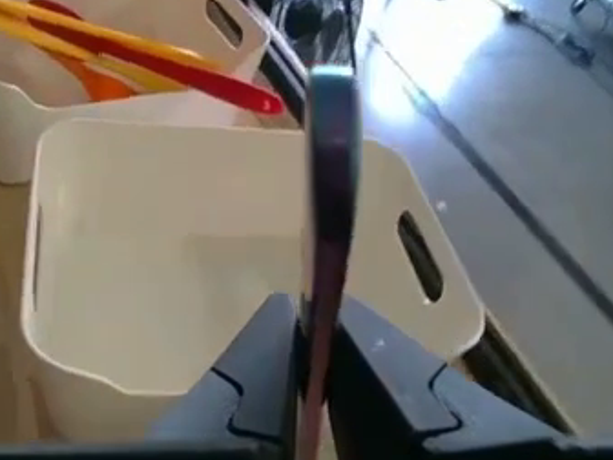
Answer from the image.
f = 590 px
**Please verify whether the lens is less than 1 m from the spot at pixel 550,336. True or false?**
false

**Where along the depth axis is the spot at pixel 420,75, counting from the camera?**
Depth: 2.4 m.

**Camera distance of the spot at pixel 612,52?**
It's roughly 3.1 m from the lens.

**Distance of the spot at pixel 66,205 from the lens?**
The camera is 0.3 m from the spot at pixel 66,205.

**Could you estimate how far the spot at pixel 75,83 is from the camera?**
It's 0.4 m away.

